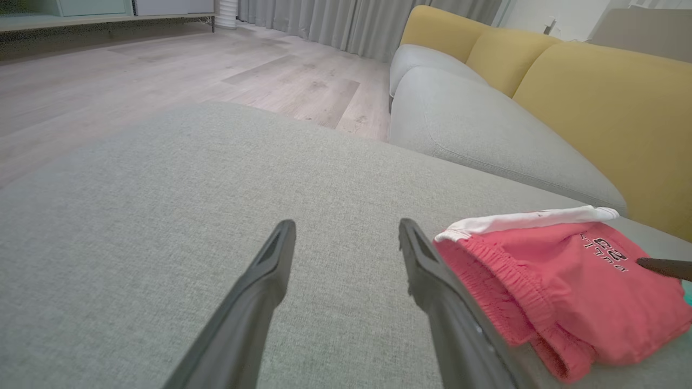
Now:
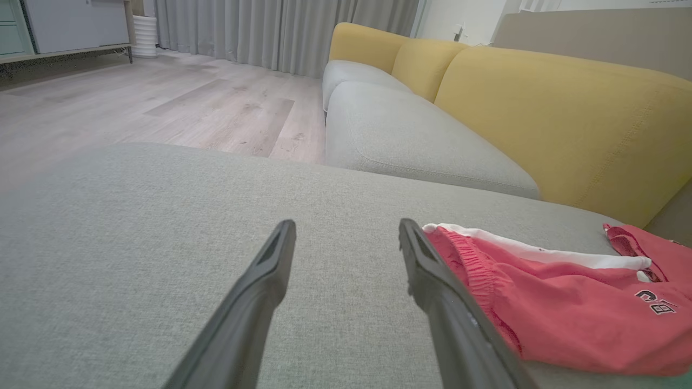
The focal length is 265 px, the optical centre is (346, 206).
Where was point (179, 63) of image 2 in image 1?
[255, 36]
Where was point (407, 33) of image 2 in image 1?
[489, 22]
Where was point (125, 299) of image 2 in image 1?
[232, 240]
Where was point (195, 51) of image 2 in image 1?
[271, 25]
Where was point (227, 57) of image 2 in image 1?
[300, 34]
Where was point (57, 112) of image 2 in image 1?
[147, 71]
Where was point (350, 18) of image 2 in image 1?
[428, 1]
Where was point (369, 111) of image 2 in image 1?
[445, 99]
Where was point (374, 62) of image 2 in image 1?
[448, 50]
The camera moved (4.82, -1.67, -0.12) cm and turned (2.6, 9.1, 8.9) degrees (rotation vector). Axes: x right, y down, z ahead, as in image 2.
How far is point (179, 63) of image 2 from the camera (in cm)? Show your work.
In image 1: (255, 36)
Lens distortion: small
Corrected for the turn = (255, 36) rotated by (-2.6, -9.1, -8.9) degrees = (182, 60)
Shift in x = 182 - 179 = 3 px, too small to triangulate
Estimated depth ≈ 258.4 cm
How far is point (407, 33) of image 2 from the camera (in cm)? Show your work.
In image 1: (489, 22)
Lens distortion: too large to triangulate
Estimated depth ≈ 320.0 cm
